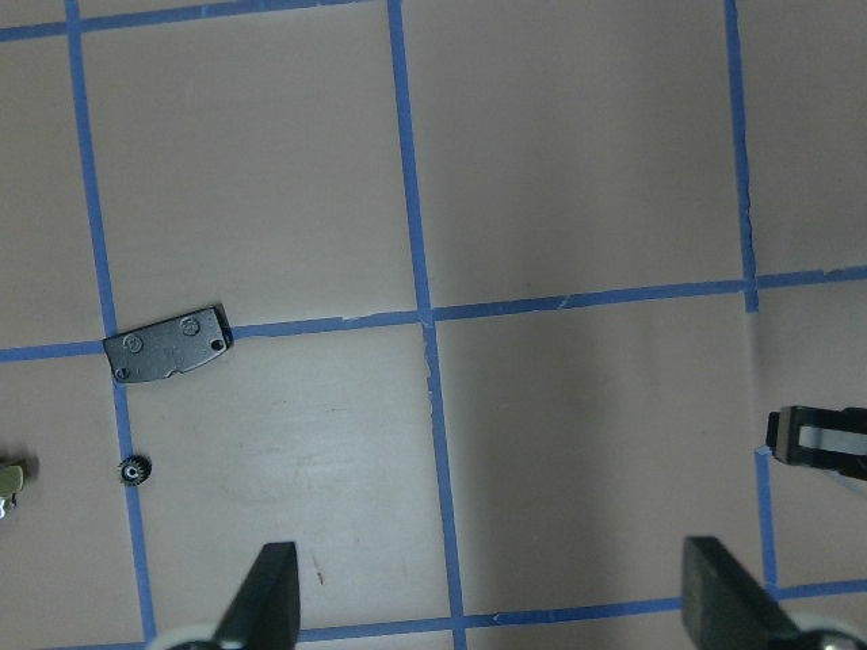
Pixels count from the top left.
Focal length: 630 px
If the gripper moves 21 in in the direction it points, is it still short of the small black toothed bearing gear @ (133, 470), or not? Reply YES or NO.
NO
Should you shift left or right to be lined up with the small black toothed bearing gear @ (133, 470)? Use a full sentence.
Measured against the claw, the small black toothed bearing gear @ (133, 470) lies left.
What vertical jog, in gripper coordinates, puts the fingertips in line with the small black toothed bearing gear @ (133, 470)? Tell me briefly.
Go 3.4 in down.
